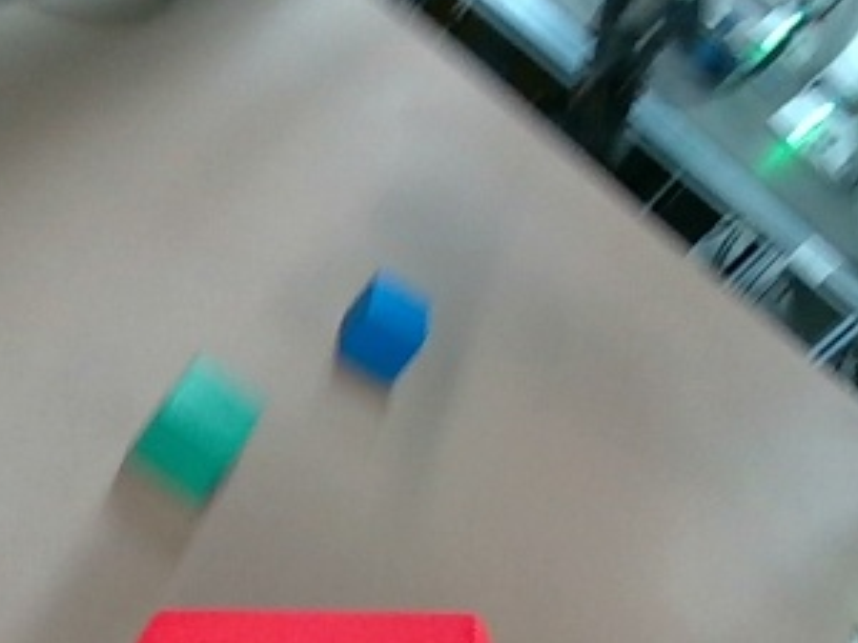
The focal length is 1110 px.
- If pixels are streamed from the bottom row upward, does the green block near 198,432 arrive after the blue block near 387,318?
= no
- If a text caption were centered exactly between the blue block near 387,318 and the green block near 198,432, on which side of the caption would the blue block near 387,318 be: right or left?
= right
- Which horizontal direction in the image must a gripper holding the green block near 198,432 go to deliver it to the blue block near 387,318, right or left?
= right
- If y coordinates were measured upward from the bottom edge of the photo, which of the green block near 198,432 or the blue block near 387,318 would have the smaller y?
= the green block
